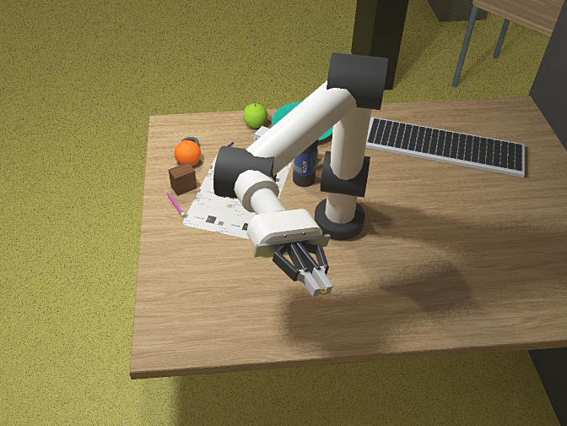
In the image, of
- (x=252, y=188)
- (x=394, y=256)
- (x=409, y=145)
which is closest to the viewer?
(x=252, y=188)

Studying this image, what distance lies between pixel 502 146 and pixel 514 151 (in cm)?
3.4

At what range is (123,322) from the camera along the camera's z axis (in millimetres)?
2043

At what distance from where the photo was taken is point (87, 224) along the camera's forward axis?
2.349m

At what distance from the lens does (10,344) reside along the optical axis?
6.471 ft

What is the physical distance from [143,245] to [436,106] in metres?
0.988

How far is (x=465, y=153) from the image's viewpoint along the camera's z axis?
5.490ft

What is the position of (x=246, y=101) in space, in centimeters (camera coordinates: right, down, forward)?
(-17.9, -54.5, 292.7)

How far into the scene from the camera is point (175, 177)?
4.977 ft

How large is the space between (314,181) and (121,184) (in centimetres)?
118.6

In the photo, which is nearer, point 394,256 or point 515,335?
point 515,335

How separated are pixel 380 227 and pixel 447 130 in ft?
1.427

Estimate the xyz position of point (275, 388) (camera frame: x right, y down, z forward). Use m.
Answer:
(-0.025, 0.550, 1.892)

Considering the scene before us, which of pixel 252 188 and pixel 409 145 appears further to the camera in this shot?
pixel 409 145

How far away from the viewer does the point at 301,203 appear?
5.088ft

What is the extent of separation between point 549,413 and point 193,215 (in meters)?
1.249

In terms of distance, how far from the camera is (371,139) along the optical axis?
5.595 ft

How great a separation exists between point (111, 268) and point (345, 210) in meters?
1.120

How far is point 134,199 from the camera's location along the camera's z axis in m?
2.447

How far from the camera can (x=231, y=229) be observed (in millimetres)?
1483

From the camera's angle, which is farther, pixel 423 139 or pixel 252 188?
pixel 423 139

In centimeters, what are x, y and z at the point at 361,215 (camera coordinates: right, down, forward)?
(19.0, 0.7, 147.7)

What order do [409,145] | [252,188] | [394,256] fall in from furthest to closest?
[409,145] > [394,256] > [252,188]
